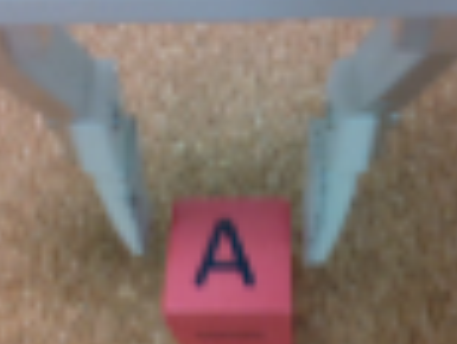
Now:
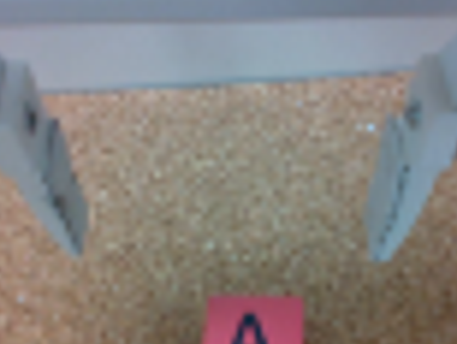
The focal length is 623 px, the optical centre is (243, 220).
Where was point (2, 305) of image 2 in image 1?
out of view
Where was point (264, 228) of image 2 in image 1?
[243, 125]
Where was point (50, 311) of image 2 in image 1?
out of view
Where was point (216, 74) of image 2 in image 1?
out of view
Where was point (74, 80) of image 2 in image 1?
out of view
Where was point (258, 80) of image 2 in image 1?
out of view
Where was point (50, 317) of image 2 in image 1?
out of view
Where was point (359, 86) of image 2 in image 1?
out of view
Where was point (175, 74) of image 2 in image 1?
out of view
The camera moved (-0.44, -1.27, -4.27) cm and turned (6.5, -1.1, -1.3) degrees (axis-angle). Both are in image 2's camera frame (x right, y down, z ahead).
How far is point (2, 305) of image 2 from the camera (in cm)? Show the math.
In image 1: out of view, so can't triangulate
Estimated depth ≈ 26.8 cm
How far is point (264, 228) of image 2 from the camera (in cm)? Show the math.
In image 1: (243, 125)
Lens distortion: small
Without the rotation = (243, 125) rotated by (-6.5, 1.1, 1.3) degrees = (256, 197)
Disparity in y = 197 - 228 = -31 px
Pixels from centre = 197 - 220 = -23 px
Depth = (focal length * move down - pixels from centre * move ahead) / disparity = (623 * (-1.27) - (-23) * (-4.27)) / (-31) = (-791.21 - 98.21) / (-31) = -889.42 / (-31) = 28.7 cm
